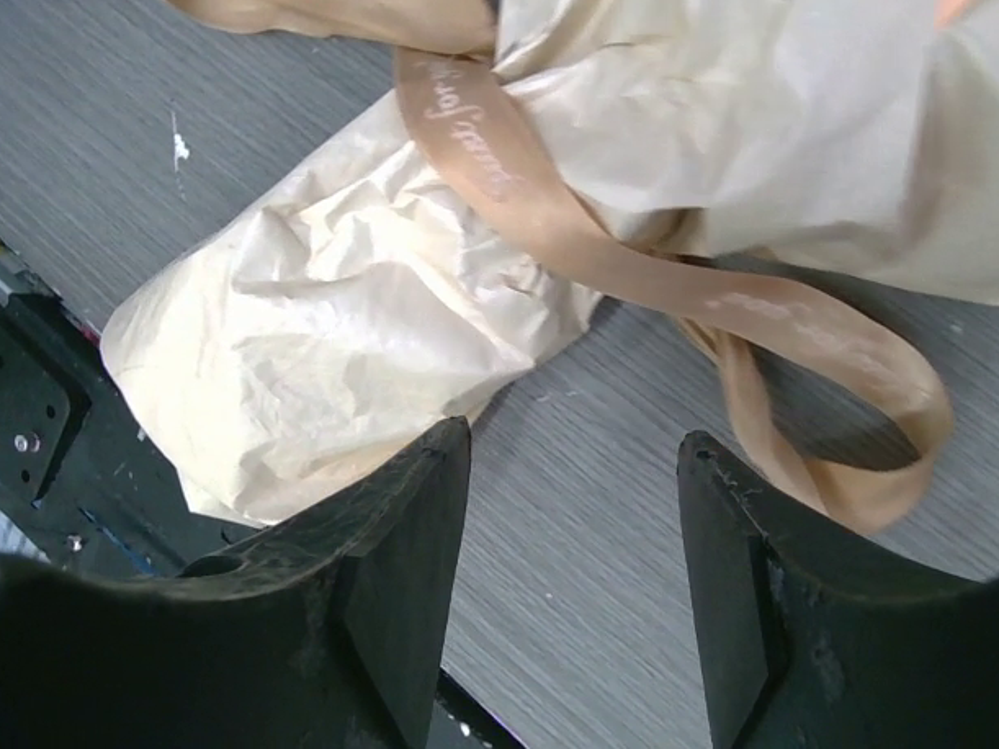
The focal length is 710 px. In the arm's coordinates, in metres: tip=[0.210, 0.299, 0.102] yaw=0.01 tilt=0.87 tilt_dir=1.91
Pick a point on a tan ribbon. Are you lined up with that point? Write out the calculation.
Tan ribbon: pixel (404, 5)
Spot straight below the gripper: (673, 390)
Offset right in the image: about -0.088 m
Offset up in the image: about 0.127 m
Image right, in the arm's axes = (cos(yaw), sin(yaw)) = (cos(0.01), sin(0.01)) = (1.000, 0.010)
Image up, in the arm's axes = (-sin(yaw), cos(yaw)) = (-0.010, 1.000)
Move = offset right * image right + offset up * image up = -0.088 * (1.000, 0.010) + 0.127 * (-0.010, 1.000) = (-0.089, 0.126) m
Target = tip + move = (0.210, 0.299) + (-0.089, 0.126) = (0.121, 0.425) m
Length of the move = sqrt((-0.089)^2 + 0.126^2) = 0.154 m
Lined up (within 0.02 m)? 0.154 >= 0.02, so no
